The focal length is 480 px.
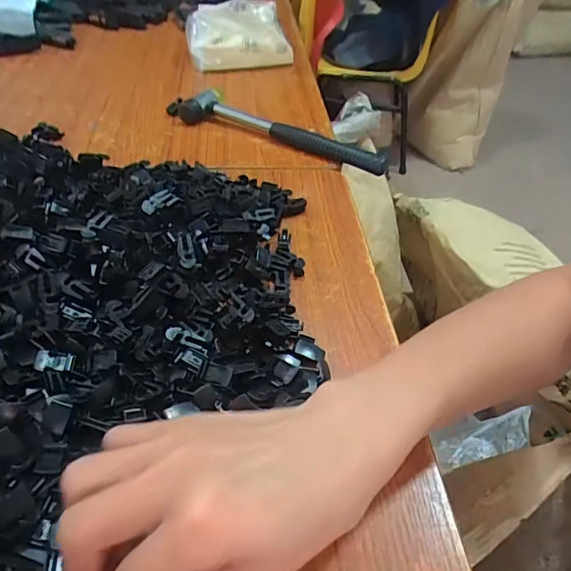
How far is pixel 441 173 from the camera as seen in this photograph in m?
1.70

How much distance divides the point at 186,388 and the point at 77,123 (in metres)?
0.40

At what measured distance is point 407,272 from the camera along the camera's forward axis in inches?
43.68

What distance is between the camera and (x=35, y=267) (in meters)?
0.32

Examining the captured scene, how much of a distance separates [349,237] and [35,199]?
0.24m

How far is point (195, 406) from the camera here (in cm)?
27.4

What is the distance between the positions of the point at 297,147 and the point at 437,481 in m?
0.36

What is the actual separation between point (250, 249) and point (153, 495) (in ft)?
0.74

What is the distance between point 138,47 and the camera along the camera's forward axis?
2.253 ft

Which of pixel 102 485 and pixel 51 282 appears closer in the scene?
pixel 102 485

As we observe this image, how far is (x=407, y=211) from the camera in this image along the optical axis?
38.72 inches

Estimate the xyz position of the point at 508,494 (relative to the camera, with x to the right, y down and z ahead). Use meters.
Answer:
(0.151, 0.141, 0.319)

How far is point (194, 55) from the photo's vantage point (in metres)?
0.66

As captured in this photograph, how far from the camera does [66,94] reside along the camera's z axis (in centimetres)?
59.2

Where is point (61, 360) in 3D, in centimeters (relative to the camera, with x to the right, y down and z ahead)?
(-13.0, 4.3, 27.7)

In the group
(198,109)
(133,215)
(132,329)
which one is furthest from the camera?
(198,109)

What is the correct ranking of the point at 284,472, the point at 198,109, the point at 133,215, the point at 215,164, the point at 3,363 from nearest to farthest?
the point at 284,472
the point at 3,363
the point at 133,215
the point at 215,164
the point at 198,109

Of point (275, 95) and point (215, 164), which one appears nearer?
point (215, 164)

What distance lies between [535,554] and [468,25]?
1.77 m

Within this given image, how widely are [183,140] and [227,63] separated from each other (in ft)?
0.72

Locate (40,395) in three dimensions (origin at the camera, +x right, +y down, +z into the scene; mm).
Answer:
(-133, 60, 259)

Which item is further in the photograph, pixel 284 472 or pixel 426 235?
pixel 426 235

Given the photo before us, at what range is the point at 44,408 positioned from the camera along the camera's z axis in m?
0.25
